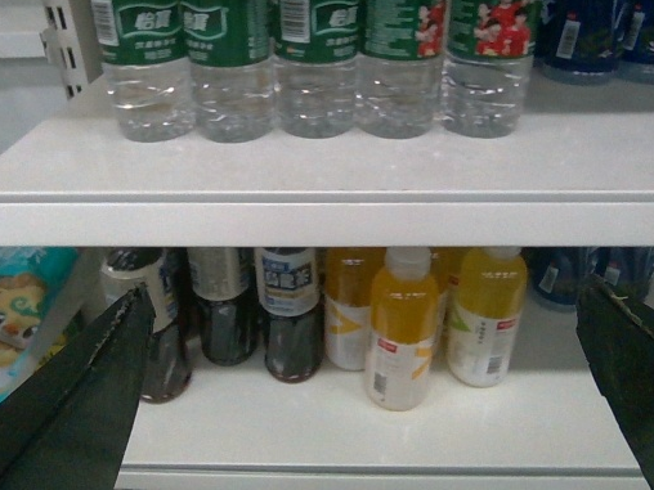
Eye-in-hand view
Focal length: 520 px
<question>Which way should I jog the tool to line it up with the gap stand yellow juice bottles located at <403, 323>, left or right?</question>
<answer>right</answer>
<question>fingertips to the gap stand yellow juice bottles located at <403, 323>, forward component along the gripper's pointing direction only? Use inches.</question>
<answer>10.6</answer>
